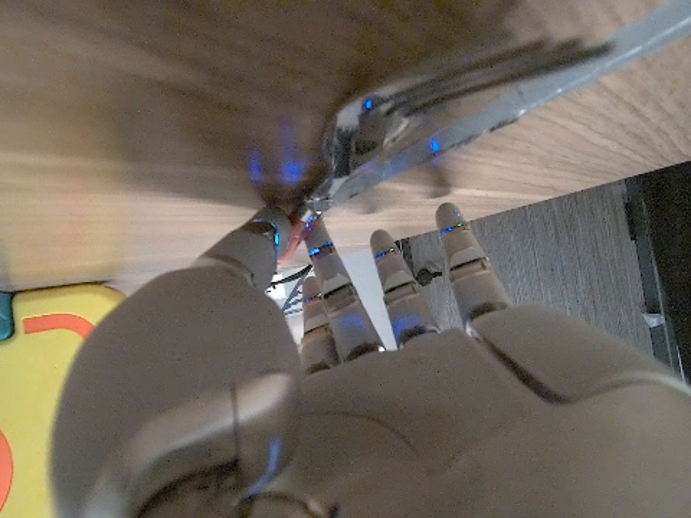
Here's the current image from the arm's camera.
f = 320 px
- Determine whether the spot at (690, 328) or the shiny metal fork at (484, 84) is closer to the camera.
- The shiny metal fork at (484, 84).
